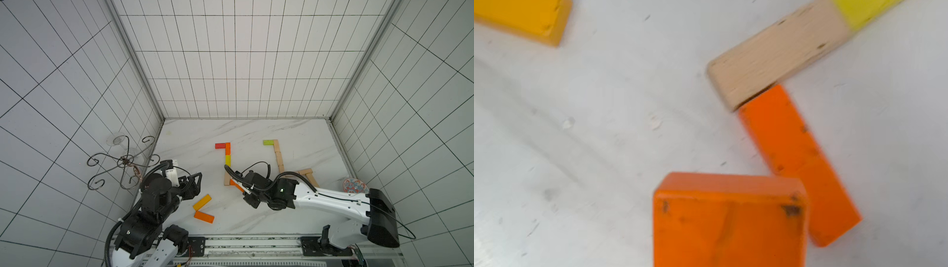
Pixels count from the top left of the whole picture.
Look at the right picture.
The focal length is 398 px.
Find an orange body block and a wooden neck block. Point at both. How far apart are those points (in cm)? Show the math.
Orange body block: pixel (797, 164), depth ≈ 22.9 cm
Wooden neck block: pixel (775, 60), depth ≈ 23.5 cm
Offset across the image ≈ 5.9 cm
Depth offset = 23.5 − 22.9 = 0.6 cm
Total distance = √(offset across the image² + depth offset²) = √(5.9² + 0.6²) = 5.9 cm
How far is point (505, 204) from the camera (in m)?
0.213
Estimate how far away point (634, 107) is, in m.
0.232
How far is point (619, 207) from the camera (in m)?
0.222
